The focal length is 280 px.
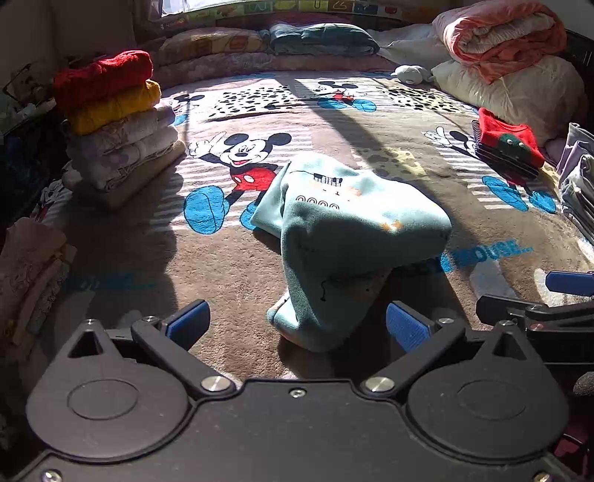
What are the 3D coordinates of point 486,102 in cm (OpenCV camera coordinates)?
(68.5, -49.6, 74.5)

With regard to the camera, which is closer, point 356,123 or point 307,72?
point 356,123

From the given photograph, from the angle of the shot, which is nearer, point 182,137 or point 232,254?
point 232,254

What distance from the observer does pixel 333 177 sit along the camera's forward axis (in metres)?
0.356

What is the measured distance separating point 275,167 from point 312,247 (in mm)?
274

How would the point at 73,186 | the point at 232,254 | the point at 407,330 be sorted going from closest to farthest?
the point at 407,330 < the point at 232,254 < the point at 73,186

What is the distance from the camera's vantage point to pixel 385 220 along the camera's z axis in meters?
0.277

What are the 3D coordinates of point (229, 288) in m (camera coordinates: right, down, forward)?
(-0.084, 0.060, 0.324)

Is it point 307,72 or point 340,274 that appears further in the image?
point 307,72

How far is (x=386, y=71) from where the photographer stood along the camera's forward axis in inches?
44.87

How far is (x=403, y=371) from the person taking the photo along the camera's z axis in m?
0.064

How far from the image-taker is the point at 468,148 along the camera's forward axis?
580 mm

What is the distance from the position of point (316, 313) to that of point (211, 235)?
0.206 meters

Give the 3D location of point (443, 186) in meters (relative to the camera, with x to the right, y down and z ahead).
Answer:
(0.273, -0.099, 0.465)

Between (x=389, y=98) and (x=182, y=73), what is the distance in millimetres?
983

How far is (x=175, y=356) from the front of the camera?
0.228ft

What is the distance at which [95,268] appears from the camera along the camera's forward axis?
343 mm

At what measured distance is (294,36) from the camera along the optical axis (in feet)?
3.517

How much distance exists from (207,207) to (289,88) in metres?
0.706

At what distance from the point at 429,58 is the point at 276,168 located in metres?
1.136

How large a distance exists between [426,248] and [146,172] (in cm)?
51.5

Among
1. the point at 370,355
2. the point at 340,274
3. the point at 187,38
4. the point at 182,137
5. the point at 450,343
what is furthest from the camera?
the point at 187,38

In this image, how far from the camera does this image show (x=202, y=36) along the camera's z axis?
108.1cm
